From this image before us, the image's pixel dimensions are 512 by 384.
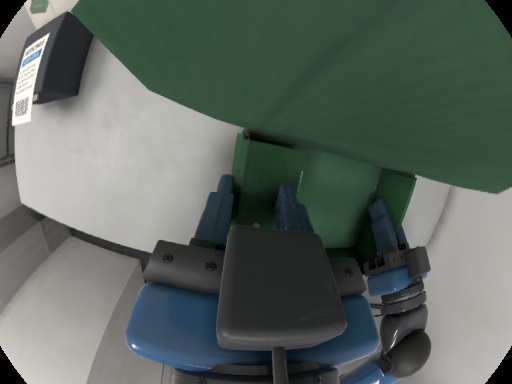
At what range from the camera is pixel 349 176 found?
23.1 centimetres

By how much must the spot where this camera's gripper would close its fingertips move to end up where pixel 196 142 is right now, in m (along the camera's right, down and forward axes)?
(-0.067, -0.056, 0.034)

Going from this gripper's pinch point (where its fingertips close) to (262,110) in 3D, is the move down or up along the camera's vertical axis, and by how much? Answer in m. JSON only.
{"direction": "up", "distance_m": 0.040}

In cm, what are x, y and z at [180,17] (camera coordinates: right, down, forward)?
(-1.5, -3.5, 2.2)

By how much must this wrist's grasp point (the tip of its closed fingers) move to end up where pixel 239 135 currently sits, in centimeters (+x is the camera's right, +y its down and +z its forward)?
(-1.4, -5.0, -0.5)

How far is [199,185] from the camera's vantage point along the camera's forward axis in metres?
0.210

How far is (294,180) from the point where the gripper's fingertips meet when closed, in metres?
0.042

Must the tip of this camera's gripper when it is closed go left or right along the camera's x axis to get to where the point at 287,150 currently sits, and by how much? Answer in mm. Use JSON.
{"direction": "right", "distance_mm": 28}

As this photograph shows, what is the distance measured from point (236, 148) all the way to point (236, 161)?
2.5cm

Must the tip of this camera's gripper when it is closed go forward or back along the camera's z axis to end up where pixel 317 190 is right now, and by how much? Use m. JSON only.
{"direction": "forward", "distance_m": 0.072}

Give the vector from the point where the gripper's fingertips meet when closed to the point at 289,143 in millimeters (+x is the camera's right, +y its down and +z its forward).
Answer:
(38, -54, 36)

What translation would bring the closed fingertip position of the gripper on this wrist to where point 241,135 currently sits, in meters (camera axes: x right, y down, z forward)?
(-0.011, -0.044, -0.024)

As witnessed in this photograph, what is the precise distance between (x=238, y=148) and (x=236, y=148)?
2.4 centimetres

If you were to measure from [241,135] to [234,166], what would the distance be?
1.50 inches

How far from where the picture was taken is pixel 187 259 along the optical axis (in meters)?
0.064

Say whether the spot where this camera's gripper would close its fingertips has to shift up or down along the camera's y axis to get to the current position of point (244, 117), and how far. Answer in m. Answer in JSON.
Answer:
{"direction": "up", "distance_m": 0.043}

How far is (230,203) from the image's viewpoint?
0.117 meters

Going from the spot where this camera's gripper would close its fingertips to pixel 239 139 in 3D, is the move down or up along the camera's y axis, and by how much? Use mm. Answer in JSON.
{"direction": "up", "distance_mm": 44}

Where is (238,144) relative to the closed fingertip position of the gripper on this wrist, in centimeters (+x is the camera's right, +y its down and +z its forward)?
(-1.5, -4.1, -0.8)

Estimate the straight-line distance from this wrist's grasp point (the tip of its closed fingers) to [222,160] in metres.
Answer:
0.070
